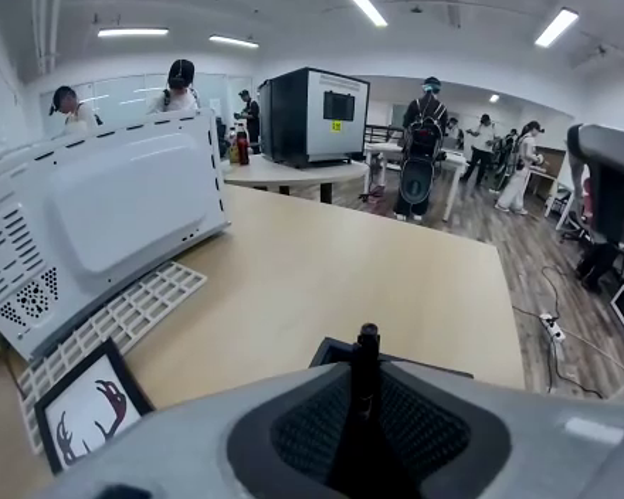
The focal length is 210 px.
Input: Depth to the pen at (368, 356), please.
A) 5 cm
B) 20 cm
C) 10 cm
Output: C) 10 cm
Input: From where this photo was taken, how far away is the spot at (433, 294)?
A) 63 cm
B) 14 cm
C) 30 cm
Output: C) 30 cm
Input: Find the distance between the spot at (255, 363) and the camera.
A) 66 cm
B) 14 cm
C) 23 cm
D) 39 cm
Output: C) 23 cm
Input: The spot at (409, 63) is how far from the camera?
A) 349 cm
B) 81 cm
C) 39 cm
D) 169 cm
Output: A) 349 cm
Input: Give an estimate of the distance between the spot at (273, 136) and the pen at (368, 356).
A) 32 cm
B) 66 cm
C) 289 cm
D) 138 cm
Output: D) 138 cm
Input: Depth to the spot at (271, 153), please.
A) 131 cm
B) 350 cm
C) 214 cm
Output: A) 131 cm
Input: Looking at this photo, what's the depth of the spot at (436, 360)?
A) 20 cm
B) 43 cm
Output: A) 20 cm
